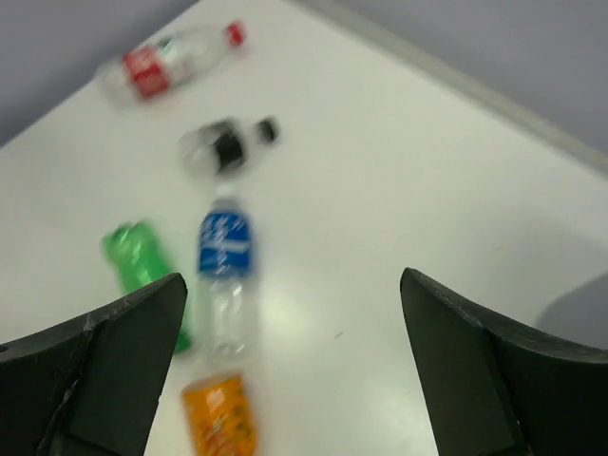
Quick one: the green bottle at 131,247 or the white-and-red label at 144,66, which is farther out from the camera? the white-and-red label
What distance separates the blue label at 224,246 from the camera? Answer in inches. ~17.2in
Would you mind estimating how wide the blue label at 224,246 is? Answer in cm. ~5.9cm
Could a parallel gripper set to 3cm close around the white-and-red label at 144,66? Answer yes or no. no
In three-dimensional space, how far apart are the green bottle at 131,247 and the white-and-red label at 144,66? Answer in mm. ~286mm
